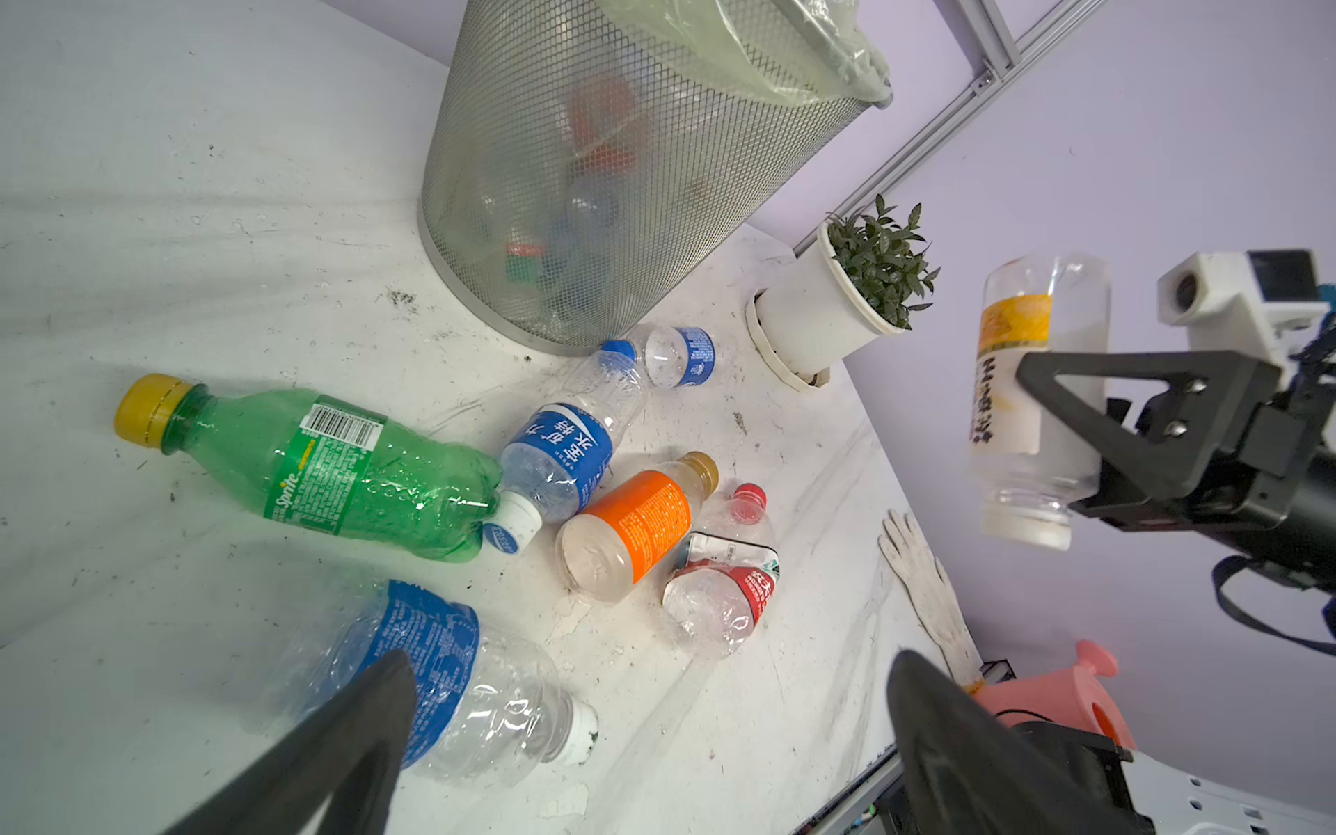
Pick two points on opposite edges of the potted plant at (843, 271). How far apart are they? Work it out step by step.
Physical size ≈ 14.3 cm
Opposite edges: (821, 227), (876, 337)
Size in pixels = √((876 − 821)² + (337 − 227)²) = 123 px
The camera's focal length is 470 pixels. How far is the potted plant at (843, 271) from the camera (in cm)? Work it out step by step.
Distance from the camera = focal length × physical size ÷ size in pixels = 470 × 14.3 ÷ 123 = 54.6 cm
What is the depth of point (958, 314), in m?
0.76
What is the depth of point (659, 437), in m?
0.45
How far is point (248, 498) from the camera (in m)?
0.21
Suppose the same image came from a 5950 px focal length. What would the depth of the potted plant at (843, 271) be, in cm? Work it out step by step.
Distance from the camera = focal length × physical size ÷ size in pixels = 5950 × 14.3 ÷ 123 = 691.7 cm
